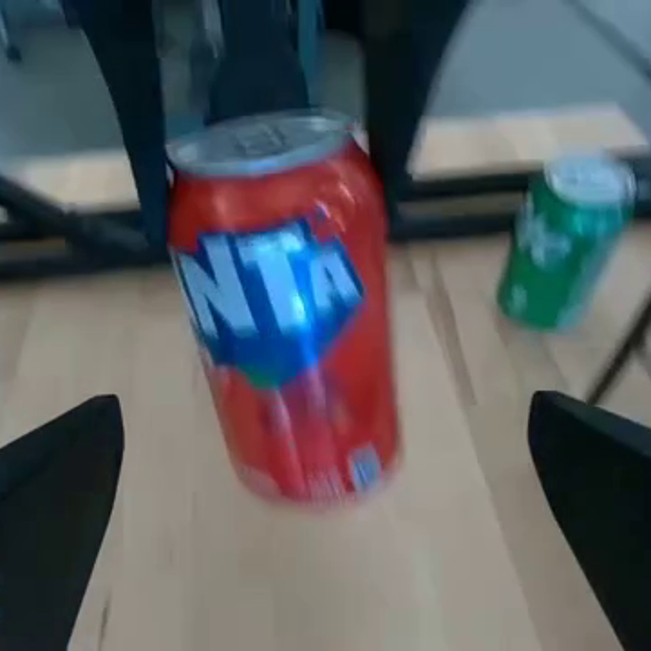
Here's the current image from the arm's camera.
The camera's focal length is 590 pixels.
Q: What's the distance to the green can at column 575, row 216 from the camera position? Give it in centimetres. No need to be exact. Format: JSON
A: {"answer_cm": 37}
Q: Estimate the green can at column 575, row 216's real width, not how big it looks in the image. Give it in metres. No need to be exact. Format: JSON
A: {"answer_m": 0.06}
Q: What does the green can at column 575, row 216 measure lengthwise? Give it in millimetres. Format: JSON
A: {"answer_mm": 128}
